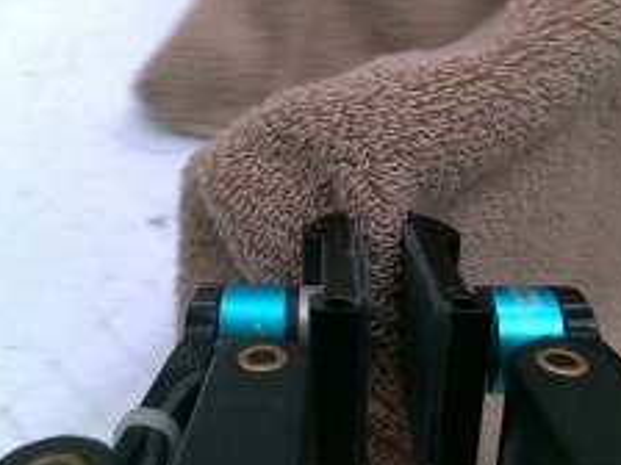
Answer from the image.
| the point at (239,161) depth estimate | 11.6 cm. |
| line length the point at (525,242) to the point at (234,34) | 15.3 cm. |
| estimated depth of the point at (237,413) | 6.1 cm. |
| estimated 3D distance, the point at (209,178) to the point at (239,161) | 0.7 cm. |
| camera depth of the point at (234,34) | 24.1 cm. |
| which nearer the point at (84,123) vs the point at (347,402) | The point at (347,402). |
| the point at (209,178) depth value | 11.9 cm. |
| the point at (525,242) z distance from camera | 14.0 cm. |
